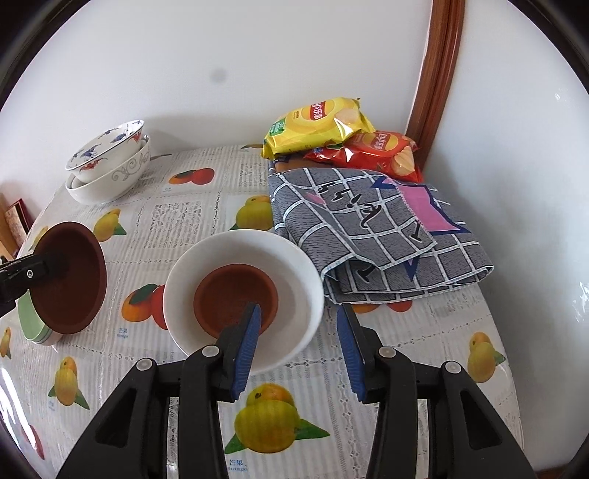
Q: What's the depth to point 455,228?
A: 258 millimeters
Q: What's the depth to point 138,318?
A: 190 millimeters
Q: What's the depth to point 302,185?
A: 274 millimeters
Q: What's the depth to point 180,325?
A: 143 millimeters
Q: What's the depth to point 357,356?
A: 78 millimeters
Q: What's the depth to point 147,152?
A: 309 millimeters
